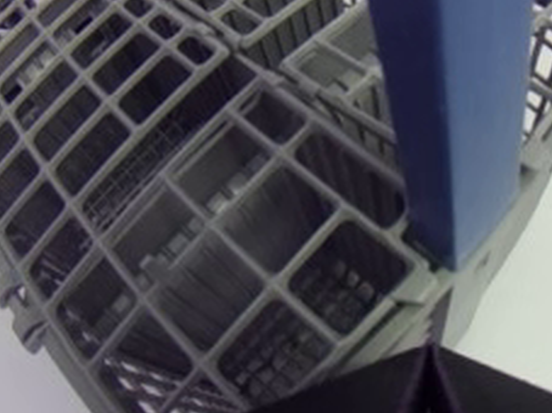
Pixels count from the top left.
Give me the depth of the spot at pixel (x=380, y=377). Use a full sentence. -> Looking through the camera, the spot at pixel (x=380, y=377) is about 8.0 centimeters away.
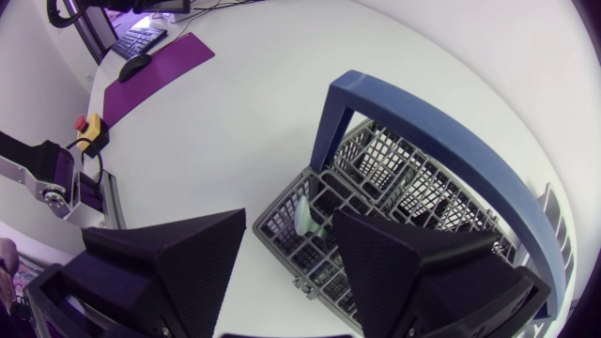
Give me the depth of the spot at pixel (x=423, y=194). Use a full sentence. -> Looking through the camera, the spot at pixel (x=423, y=194) is about 14.4 centimeters away.
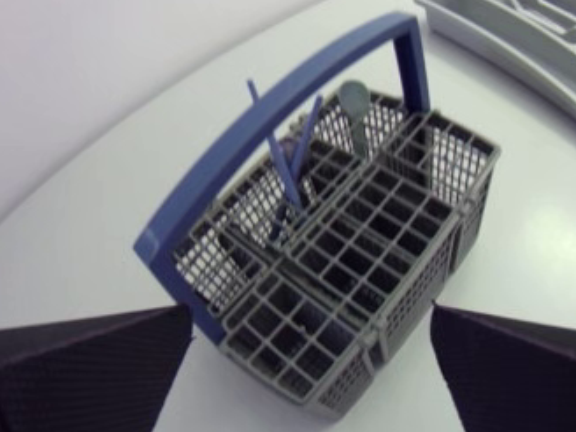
Give me the depth of the spot at pixel (x=139, y=139). Use a full sentence. -> Looking through the camera, the spot at pixel (x=139, y=139) is about 57.1 centimeters away.
